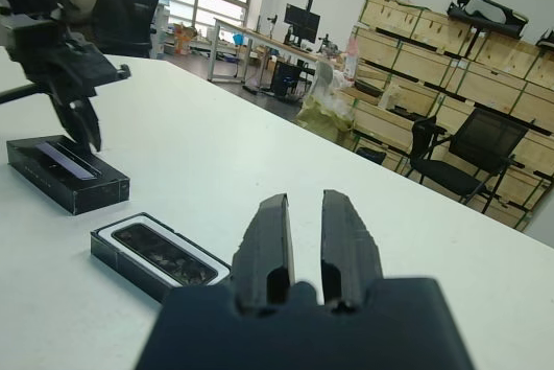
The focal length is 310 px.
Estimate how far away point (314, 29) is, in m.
3.653
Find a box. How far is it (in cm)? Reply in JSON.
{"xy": [66, 171], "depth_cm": 28.1}
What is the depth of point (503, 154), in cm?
226.8
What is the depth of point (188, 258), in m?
0.247
